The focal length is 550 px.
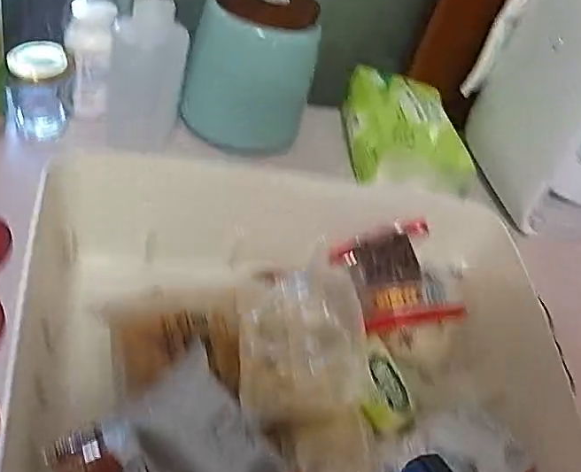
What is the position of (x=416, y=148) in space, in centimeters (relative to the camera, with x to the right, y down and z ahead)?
(11.1, -7.6, 46.1)

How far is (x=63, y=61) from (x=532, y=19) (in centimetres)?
43.9

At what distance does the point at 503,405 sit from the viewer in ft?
1.15

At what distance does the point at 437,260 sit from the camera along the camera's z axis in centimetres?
41.2

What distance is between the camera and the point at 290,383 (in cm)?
25.5

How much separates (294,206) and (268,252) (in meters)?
0.04

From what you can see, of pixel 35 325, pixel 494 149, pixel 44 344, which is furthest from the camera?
pixel 494 149

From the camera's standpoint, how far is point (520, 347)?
0.35 meters

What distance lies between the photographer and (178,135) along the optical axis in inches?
18.80

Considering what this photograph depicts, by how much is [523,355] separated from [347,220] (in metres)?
0.15

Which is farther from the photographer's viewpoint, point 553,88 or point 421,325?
point 553,88

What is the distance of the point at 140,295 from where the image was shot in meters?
0.35

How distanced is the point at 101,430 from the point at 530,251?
0.46m

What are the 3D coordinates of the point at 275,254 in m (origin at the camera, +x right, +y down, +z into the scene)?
(-0.011, 0.013, 0.388)

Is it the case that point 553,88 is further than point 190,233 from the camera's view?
Yes

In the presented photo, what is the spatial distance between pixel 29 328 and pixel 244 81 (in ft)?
0.91

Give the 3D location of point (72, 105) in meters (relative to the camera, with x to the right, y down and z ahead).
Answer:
(-0.188, -0.121, 0.449)

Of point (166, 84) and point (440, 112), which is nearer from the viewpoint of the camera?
point (166, 84)

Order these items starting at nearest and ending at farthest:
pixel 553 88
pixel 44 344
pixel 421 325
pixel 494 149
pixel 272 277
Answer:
pixel 44 344
pixel 421 325
pixel 272 277
pixel 553 88
pixel 494 149

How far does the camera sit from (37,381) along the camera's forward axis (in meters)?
0.25

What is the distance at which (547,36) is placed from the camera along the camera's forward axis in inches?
18.03

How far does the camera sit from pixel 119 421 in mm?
230

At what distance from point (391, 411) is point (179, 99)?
30.4cm
